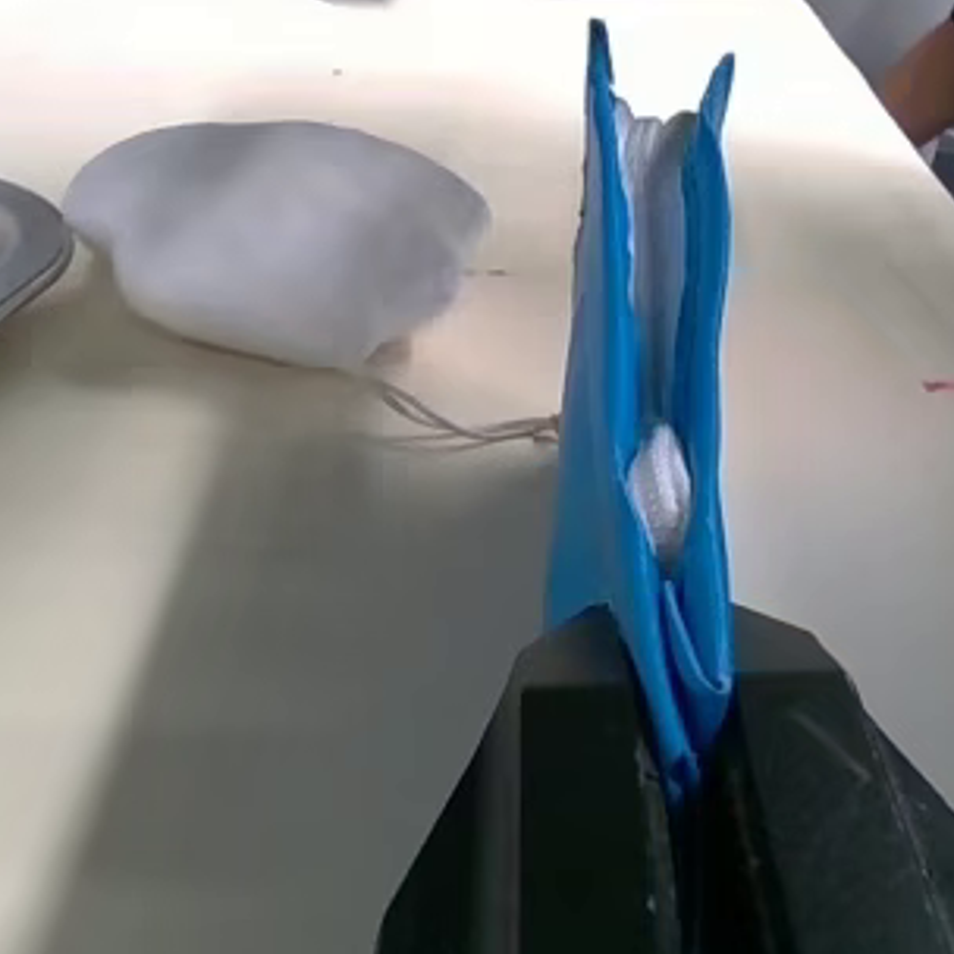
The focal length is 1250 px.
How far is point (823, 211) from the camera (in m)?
0.394
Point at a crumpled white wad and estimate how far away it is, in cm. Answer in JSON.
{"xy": [274, 236], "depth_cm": 26.8}
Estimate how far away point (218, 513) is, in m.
0.228
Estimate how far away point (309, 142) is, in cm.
28.4
